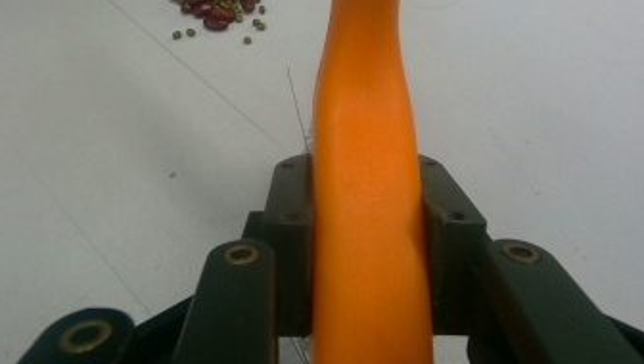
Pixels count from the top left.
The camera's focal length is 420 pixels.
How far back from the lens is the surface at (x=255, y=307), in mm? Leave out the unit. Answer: 60
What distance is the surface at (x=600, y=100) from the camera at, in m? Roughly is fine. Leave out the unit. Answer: 0.24
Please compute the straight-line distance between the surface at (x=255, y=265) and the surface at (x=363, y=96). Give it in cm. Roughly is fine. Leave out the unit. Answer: 5
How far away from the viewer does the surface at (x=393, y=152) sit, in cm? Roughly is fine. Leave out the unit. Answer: 9
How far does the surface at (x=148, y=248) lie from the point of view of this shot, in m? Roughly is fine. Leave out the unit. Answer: 0.18
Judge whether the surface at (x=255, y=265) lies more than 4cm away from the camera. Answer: Yes
